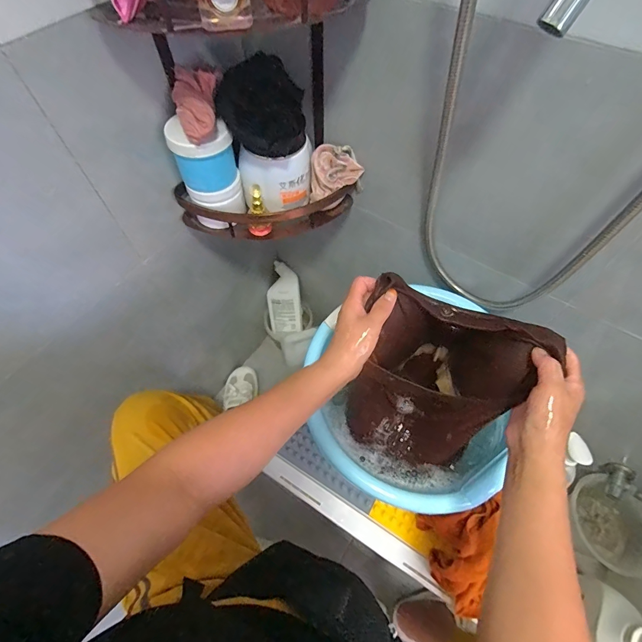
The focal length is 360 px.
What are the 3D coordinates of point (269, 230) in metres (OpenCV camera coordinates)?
(-0.084, -0.147, 0.586)

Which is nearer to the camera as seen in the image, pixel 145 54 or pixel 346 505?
pixel 145 54

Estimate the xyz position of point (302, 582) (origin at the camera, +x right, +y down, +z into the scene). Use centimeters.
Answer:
(-2.3, 32.4, 45.0)

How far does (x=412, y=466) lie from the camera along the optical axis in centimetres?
54.1

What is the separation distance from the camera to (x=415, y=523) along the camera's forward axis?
598 millimetres

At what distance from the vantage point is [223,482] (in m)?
0.350

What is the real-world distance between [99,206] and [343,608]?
59.0cm

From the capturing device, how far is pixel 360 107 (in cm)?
52.0

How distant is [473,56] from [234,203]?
365 mm

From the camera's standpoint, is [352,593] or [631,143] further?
[352,593]

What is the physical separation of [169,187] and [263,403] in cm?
38.3

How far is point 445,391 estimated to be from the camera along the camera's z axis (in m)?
0.463

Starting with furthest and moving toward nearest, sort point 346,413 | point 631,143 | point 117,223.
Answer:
point 346,413 > point 117,223 > point 631,143

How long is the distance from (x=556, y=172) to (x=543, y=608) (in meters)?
0.433

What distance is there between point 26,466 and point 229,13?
70.4 centimetres

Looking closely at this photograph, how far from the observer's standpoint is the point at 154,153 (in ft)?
1.685

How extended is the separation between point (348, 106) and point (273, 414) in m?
0.444

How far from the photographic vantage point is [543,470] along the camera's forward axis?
33.4 cm

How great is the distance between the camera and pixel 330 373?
40.5 centimetres

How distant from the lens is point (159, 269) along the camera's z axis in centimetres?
63.5

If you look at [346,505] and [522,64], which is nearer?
[522,64]

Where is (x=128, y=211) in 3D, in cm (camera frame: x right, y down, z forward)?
(-27.9, -15.9, 52.5)

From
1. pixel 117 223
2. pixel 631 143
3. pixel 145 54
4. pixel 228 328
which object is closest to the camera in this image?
pixel 631 143
